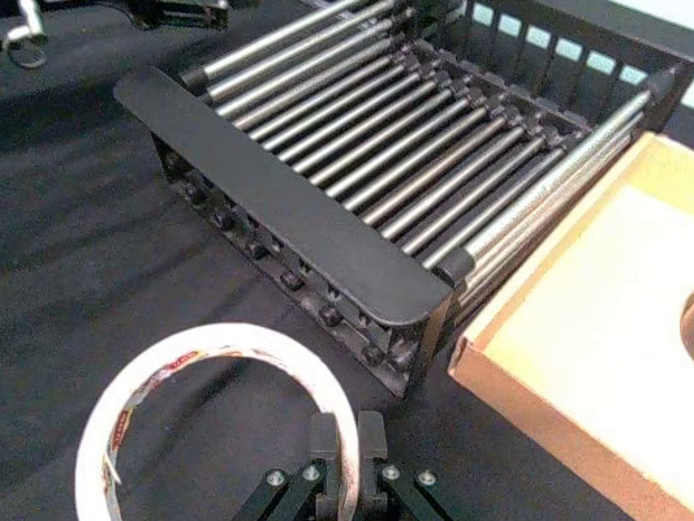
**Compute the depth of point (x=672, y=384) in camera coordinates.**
26.4 centimetres

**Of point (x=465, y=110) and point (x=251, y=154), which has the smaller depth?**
point (x=251, y=154)

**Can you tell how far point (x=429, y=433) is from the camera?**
24.8 centimetres

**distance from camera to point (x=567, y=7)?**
33.2 centimetres

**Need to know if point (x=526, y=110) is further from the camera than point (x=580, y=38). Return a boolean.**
true

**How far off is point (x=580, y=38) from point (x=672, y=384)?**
21.7 centimetres

